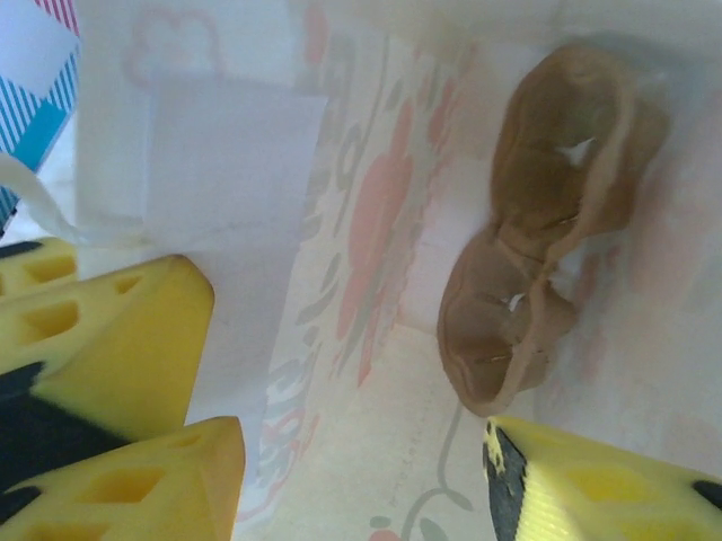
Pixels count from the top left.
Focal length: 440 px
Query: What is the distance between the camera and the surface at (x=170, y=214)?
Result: About 3.8 inches from the camera.
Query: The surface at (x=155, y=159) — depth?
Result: About 3.5 inches.
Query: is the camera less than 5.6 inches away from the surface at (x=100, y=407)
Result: yes
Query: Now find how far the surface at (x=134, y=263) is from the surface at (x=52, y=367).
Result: I'd say 1.2 inches.
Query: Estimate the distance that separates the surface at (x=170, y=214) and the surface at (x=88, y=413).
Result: It comes to 1.7 inches.
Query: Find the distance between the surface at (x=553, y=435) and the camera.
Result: About 3.1 inches from the camera.
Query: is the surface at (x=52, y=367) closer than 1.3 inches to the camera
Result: no
